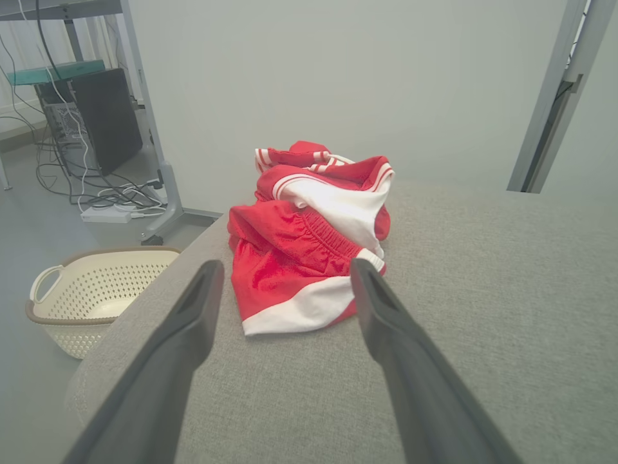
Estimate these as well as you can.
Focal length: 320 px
Please report the distance between the lens and point (284, 446).
1) 31.5 cm 2) 18.4 cm 3) 53.9 cm 4) 10.8 cm
2)
Is it point (334, 55) or point (137, 172) that's farther from the camera?
1) point (137, 172) 2) point (334, 55)
1)
Who is nearer to the camera, point (608, 17) or point (35, 359)?
1) point (35, 359) 2) point (608, 17)
2)
From the camera, how far is point (172, 202)?
1) 107.3 cm 2) 72.3 cm 3) 48.7 cm 4) 32.8 cm
1)
how far between point (284, 446) and point (608, 17)
1) 84.4 cm 2) 56.1 cm
1)
From the camera, how far is point (177, 238)?
1) 53.2 cm 2) 105.9 cm
2)
